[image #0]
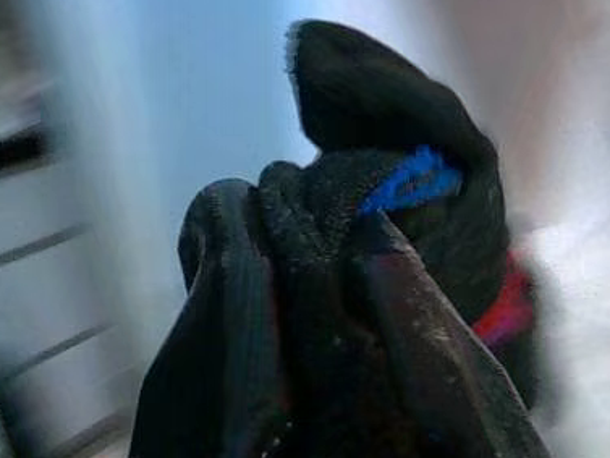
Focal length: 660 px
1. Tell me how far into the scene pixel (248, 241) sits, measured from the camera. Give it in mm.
79
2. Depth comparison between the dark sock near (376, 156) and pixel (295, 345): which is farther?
dark sock near (376, 156)
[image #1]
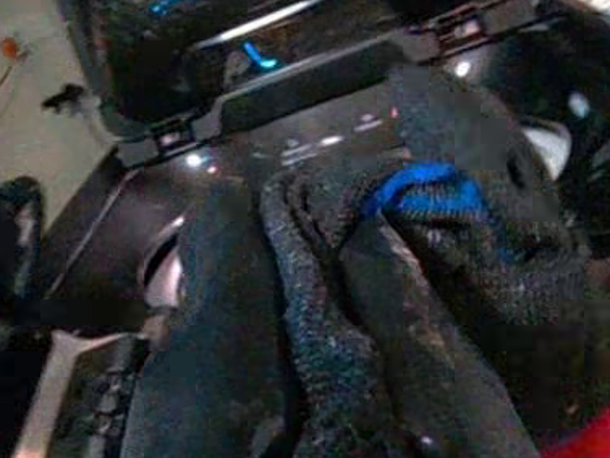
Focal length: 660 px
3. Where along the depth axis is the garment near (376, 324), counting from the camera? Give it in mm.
68
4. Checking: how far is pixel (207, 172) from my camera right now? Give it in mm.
797
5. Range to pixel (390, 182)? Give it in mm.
91
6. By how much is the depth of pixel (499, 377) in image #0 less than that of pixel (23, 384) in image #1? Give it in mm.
101
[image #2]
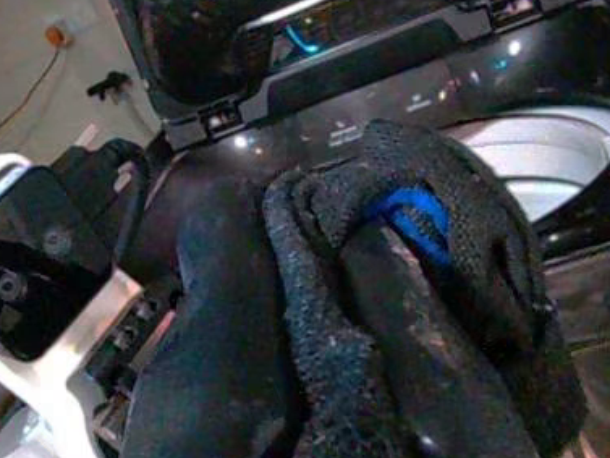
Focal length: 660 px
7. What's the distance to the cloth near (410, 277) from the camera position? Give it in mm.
75
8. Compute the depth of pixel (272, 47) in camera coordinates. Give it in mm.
742
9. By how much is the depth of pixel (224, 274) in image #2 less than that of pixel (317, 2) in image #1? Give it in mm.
605
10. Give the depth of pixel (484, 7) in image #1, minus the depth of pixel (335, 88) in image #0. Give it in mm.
533
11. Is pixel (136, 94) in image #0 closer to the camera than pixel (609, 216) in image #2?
yes
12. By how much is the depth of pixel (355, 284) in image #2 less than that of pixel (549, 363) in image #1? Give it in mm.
23
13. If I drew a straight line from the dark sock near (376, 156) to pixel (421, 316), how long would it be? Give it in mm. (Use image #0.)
40
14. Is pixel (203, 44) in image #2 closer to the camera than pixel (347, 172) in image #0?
no
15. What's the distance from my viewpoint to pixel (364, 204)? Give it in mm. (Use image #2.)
83
